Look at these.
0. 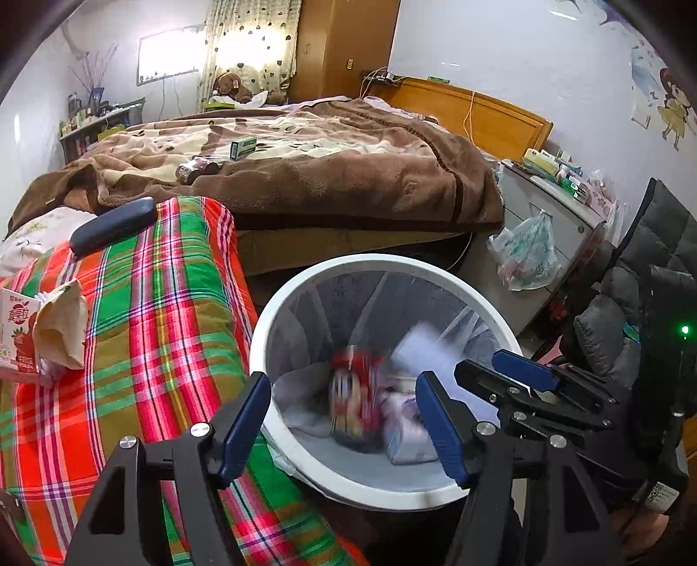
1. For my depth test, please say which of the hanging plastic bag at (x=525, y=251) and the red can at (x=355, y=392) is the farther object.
the hanging plastic bag
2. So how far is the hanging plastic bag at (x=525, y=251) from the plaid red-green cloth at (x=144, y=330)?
about 93.7 cm
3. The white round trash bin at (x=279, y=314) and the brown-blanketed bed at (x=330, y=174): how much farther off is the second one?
about 35.4 cm
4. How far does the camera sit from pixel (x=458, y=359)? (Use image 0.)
about 28.8 cm
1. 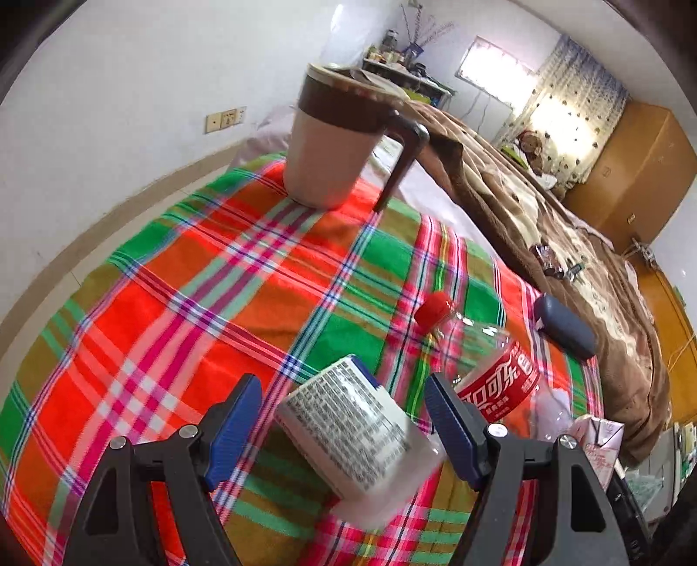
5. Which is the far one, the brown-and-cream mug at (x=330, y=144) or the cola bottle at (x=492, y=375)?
the brown-and-cream mug
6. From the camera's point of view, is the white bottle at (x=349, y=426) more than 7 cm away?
yes
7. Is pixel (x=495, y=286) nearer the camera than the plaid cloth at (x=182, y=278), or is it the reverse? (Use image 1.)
the plaid cloth at (x=182, y=278)
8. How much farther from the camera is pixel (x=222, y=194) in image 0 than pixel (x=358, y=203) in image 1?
21.2 cm
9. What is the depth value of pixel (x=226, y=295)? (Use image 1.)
about 16.1 cm
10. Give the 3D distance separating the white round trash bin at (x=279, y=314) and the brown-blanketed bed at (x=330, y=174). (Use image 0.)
about 47.2 cm
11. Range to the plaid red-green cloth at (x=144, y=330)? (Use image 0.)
about 17.7 cm
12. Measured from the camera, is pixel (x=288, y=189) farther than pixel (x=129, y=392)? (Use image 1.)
yes
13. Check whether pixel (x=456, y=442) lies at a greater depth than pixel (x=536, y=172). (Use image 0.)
no
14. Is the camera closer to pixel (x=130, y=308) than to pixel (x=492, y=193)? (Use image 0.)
yes
